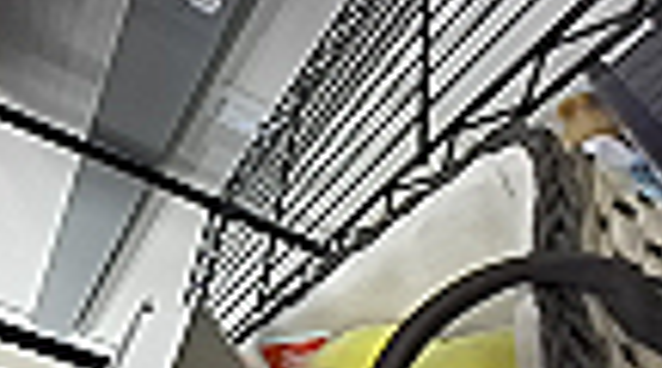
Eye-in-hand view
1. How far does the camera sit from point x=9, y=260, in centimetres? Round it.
Roughly 120 centimetres from the viewpoint.
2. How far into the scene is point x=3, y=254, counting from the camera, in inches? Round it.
I'd estimate 46 inches.
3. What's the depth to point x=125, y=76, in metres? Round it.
Roughly 0.74 metres from the viewpoint.
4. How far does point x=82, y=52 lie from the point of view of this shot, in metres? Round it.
Its depth is about 0.75 metres.
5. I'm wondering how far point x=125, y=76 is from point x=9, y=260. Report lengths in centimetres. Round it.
Just about 74 centimetres.
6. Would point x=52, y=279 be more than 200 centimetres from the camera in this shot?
No.
